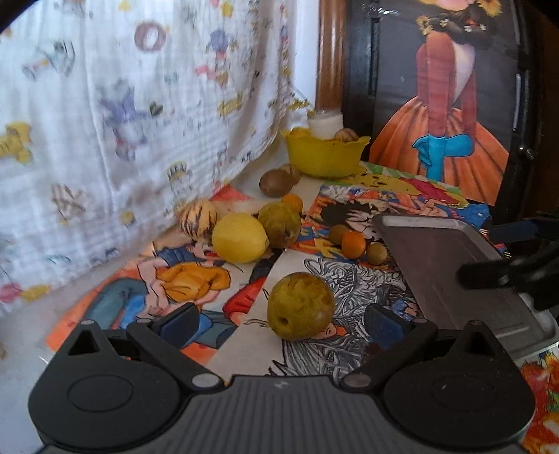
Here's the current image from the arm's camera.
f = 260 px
Give me the width of the lemon at 239,238, please.
a) 57 mm
b) 229 mm
c) 28 mm
d) 114 mm
Answer:
a
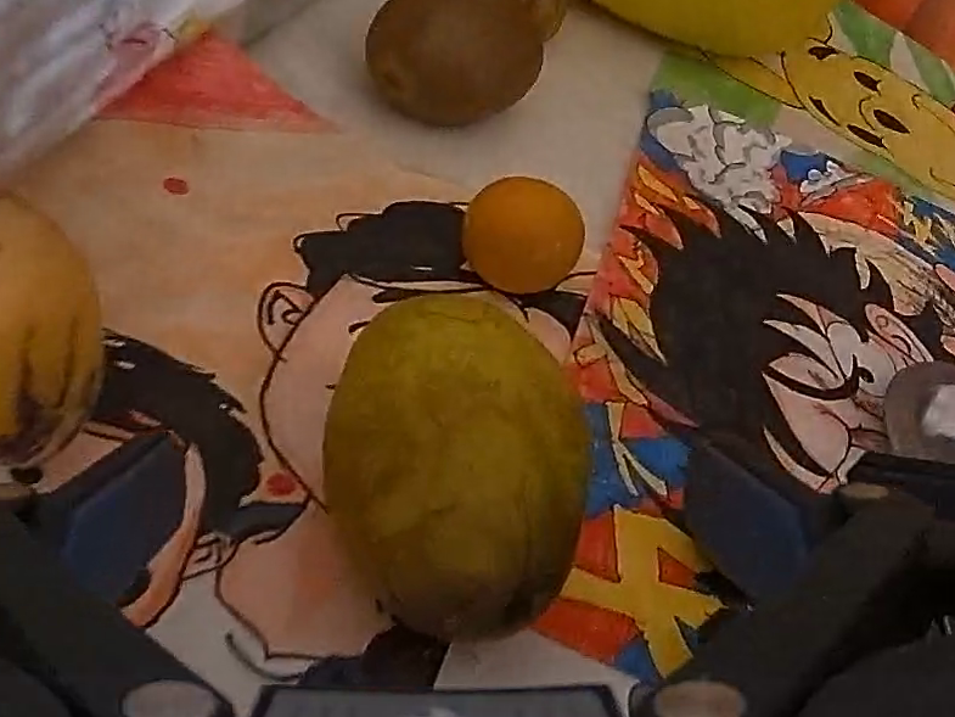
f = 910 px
Give me the width of the small orange at 524,228, please.
a) 35 mm
b) 21 mm
Answer:
a
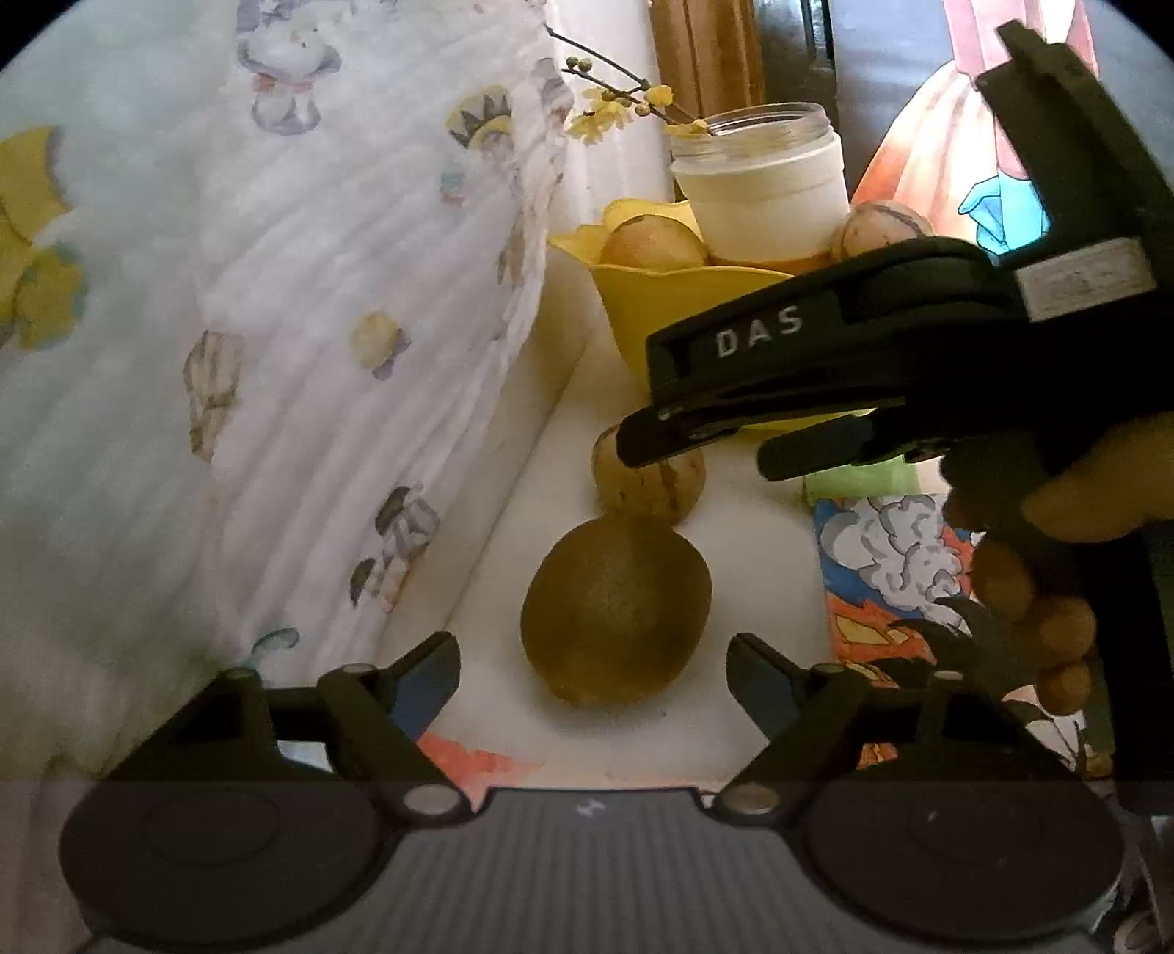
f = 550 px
Give me the width of the yellow fruit at 617,604, please.
a) 53 mm
b) 6 mm
c) 13 mm
d) 26 mm
Answer:
a
